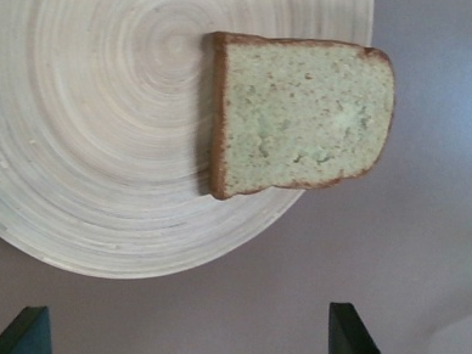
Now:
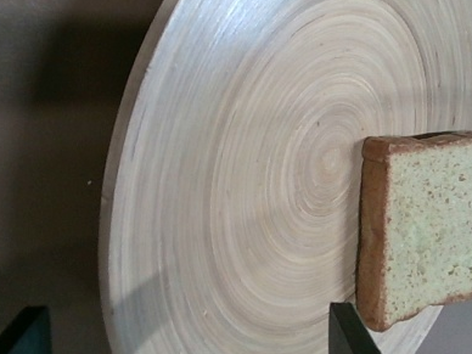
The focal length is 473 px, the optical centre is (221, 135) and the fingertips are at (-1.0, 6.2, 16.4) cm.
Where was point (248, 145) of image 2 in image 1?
[77, 14]
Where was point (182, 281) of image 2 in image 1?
[3, 108]
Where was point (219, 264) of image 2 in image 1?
[49, 107]
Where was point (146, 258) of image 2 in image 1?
out of view
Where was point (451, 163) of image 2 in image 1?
[296, 61]
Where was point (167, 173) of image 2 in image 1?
out of view
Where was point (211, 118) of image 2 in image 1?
out of view
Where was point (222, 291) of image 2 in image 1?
[53, 130]
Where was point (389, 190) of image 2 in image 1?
[228, 76]
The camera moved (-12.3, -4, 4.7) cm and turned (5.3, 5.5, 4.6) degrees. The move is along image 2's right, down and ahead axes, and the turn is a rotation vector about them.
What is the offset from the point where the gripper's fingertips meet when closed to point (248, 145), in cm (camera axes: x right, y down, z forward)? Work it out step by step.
In image 1: (77, 14)
Lens distortion: small
Without the rotation = (77, 14) rotated by (-5.3, -5.5, -4.6) degrees = (21, 70)
Disparity in x = 21 − 248 = -227 px
Pixels from centre = 21 − 221 = -200 px
Depth = (focal length × move right − pixels from centre × move ahead) / disparity = (473 × (-12.3) − (-200) × 4.7) / (-227) = (-5817.9 − (-940)) / (-227) = -4877.9 / (-227) = 21.5 cm
Right of the camera = (x − centre x) × depth / focal length = (248 − 221) × 21.5 / 473 = 1.2 cm
Down from the camera = (y − centre y) × depth / focal length = (145 − 135) × 21.5 / 473 = 0.5 cm
From the fingertips = (right, down, depth) − fingertips = (1.2, 0.5, 21.5) − (-1.0, 6.2, 16.4) = (2.2, -5.7, 5.1) cm
Between the fingers? no
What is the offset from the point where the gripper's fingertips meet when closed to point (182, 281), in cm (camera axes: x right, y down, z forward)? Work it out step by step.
In image 1: (3, 108)
Lens distortion: small
Without the rotation = (3, 108) rotated by (-5.3, -5.5, -4.6) degrees = (-55, 172)
Disparity in x = -55 − 182 = -237 px
Pixels from centre = -55 − 221 = -276 px
Depth = (focal length × move right − pixels from centre × move ahead) / disparity = (473 × (-12.3) − (-276) × 4.7) / (-237) = (-5817.9 − (-1297.2)) / (-237) = -4520.7 / (-237) = 19.1 cm
Right of the camera = (x − centre x) × depth / focal length = (182 − 221) × 19.1 / 473 = -1.6 cm
Down from the camera = (y − centre y) × depth / focal length = (281 − 135) × 19.1 / 473 = 5.9 cm
From the fingertips = (right, down, depth) − fingertips = (-1.6, 5.9, 19.1) − (-1.0, 6.2, 16.4) = (-0.6, -0.3, 2.7) cm
Between the fingers? no
